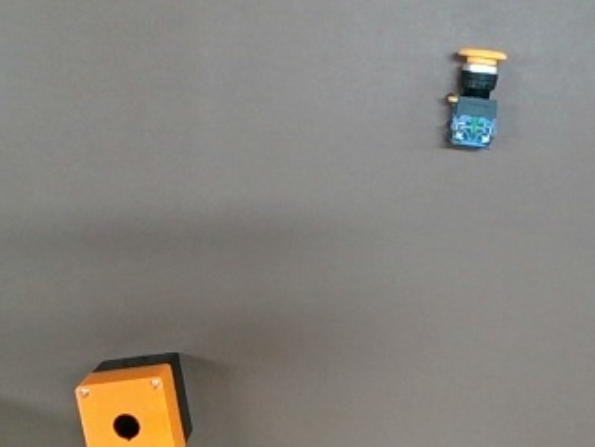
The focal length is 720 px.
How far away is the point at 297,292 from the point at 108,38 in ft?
0.87

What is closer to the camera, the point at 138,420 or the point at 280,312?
the point at 138,420

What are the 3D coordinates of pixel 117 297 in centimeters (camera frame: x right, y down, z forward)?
(-15.7, 6.6, 64.1)

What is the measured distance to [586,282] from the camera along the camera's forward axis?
61.0cm

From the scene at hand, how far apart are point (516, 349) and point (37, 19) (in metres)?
0.50

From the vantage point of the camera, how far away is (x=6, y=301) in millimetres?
648

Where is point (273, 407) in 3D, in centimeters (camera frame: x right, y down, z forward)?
(-2.1, 16.6, 64.7)

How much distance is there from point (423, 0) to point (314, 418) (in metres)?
0.37

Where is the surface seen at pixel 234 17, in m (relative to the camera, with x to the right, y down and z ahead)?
(-0.051, -0.169, 0.599)

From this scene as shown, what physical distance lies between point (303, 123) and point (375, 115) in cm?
6.1

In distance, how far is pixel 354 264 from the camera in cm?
62.2

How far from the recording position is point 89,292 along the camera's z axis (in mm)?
642

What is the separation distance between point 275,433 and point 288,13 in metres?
0.37

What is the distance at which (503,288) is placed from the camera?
61.6 centimetres

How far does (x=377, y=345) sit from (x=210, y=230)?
0.18 metres

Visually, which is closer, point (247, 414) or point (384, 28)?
point (384, 28)

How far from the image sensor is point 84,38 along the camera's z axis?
0.61 m

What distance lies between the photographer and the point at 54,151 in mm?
626

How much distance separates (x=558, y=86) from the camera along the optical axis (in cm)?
58.7

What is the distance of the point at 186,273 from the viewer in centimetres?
63.4
